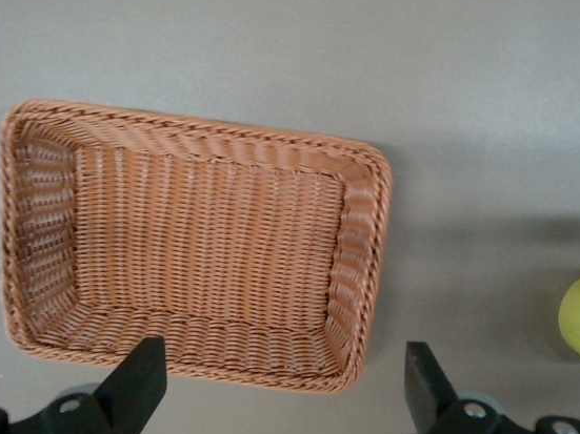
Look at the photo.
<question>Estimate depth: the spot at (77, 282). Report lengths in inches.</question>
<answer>Looks like 17.9 inches.</answer>
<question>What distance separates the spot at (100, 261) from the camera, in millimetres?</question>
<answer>It's roughly 446 millimetres from the lens.</answer>
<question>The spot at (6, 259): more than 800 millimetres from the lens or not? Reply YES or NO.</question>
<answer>NO</answer>
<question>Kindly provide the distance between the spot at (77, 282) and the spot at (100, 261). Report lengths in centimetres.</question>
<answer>Estimated: 3.7 centimetres.</answer>
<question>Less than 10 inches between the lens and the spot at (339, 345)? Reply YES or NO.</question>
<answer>NO</answer>
